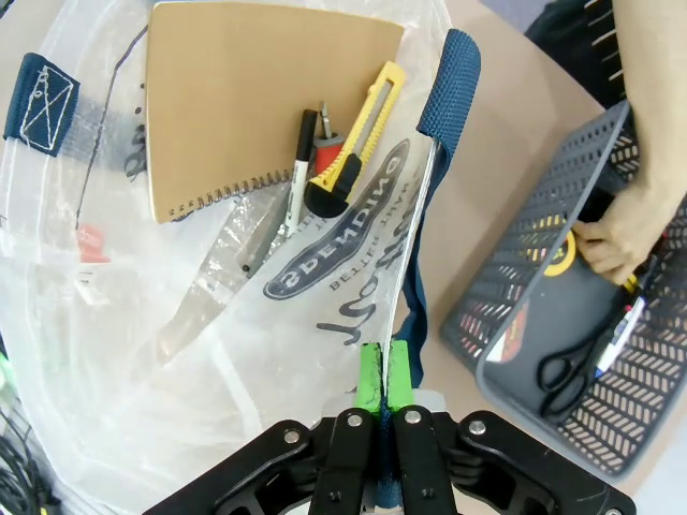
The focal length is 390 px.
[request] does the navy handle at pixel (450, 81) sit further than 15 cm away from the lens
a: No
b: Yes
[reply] a: No
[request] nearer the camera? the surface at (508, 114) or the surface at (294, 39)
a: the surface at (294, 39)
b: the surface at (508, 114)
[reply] a: the surface at (294, 39)
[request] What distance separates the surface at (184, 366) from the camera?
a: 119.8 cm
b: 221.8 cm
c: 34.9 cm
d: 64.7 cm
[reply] c: 34.9 cm
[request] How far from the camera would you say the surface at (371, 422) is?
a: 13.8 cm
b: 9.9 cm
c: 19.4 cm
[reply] b: 9.9 cm
